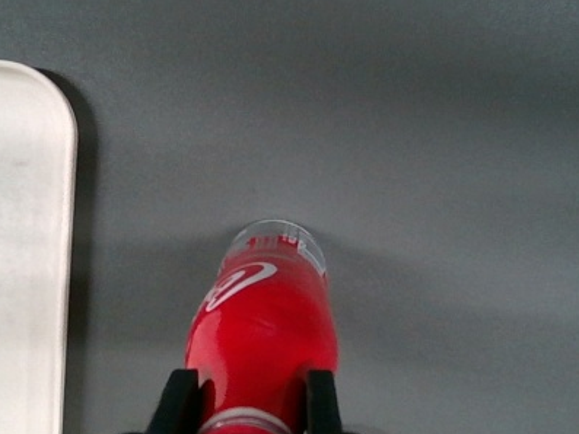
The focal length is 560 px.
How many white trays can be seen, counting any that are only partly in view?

There is one white tray, partly in view.

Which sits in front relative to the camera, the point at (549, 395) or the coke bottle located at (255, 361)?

the coke bottle located at (255, 361)

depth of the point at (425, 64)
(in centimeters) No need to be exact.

27 cm

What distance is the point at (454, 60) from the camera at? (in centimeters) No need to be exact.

27 cm

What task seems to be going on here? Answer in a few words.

Gripping or moving a red bottle.

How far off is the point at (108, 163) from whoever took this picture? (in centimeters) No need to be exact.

28 cm

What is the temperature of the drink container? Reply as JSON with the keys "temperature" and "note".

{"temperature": null, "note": "The photo can't show how warm or cold it is."}

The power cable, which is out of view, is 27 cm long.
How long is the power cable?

The power cable is 27 cm long.

